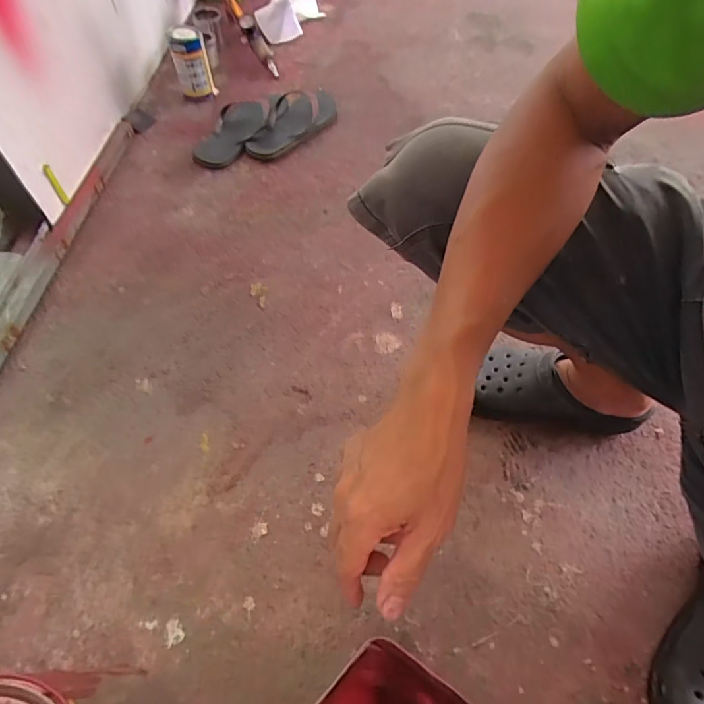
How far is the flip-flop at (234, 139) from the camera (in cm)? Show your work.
Endpoints: (257, 100), (205, 168)
Actual size ≈ 18.4 cm
Size in pixels = √((257 − 205)² + (168 − 100)²) = 86 px
Focal length ≈ 470 px
Depth = focal length × actual size / size in pixels = 470 × 18.4 / 86 = 100.6 cm
